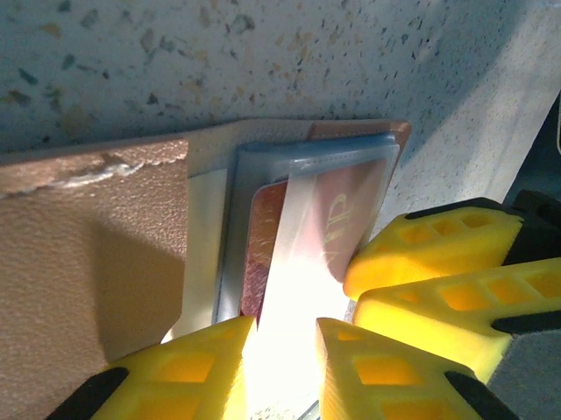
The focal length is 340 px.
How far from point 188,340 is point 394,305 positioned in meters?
0.057

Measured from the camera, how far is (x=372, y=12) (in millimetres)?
96

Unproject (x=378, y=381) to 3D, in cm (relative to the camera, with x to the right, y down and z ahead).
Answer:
(2.1, 3.6, 7.2)

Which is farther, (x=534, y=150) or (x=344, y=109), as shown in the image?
(x=534, y=150)

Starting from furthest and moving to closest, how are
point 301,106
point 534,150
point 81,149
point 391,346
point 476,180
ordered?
point 534,150 → point 476,180 → point 301,106 → point 391,346 → point 81,149

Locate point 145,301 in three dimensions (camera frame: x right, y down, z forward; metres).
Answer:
(-0.027, 0.018, 0.068)

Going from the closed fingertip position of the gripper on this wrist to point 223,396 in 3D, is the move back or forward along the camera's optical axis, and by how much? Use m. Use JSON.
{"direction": "back", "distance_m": 0.038}

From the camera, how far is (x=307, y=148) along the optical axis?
83 millimetres

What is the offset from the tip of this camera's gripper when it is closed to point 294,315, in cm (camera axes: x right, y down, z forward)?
(0.3, 0.1, 2.0)

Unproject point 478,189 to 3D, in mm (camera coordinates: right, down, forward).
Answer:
(193, -20, 331)

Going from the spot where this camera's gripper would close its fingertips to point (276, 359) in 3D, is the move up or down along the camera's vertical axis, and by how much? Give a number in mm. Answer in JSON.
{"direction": "down", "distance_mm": 20}

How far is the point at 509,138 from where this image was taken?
33.7cm

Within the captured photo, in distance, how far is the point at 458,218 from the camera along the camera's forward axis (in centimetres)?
13.1

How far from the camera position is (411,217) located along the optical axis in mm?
138

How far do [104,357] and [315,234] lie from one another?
0.193 ft

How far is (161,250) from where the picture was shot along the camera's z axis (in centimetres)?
6.7

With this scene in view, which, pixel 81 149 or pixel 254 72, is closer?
pixel 81 149

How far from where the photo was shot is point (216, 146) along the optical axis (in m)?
0.072

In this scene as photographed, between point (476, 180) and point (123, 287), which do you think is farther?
point (476, 180)

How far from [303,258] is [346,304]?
0.182 feet

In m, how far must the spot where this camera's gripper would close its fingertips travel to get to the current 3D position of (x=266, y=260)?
0.022

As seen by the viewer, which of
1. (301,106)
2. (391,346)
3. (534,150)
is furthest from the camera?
(534,150)

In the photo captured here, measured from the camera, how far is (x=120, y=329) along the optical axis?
6.6cm

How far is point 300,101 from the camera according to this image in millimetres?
91

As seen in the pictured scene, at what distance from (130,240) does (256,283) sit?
0.038m

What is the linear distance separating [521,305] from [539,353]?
1.1cm

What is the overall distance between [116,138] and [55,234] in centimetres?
2.0
